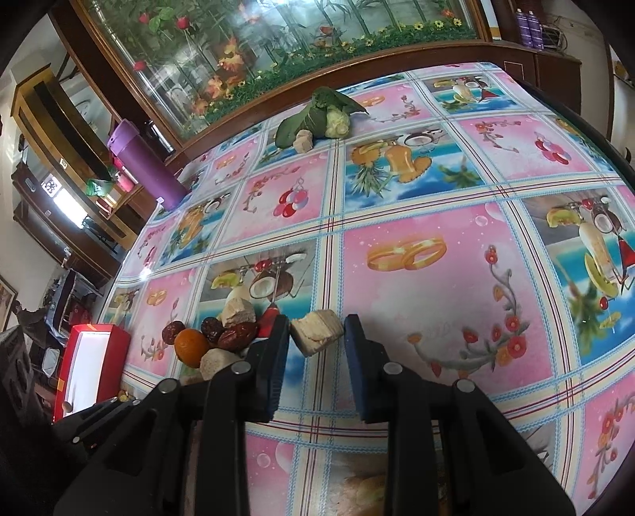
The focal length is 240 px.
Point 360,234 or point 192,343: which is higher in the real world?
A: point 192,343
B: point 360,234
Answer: A
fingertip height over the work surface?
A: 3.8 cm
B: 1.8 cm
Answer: B
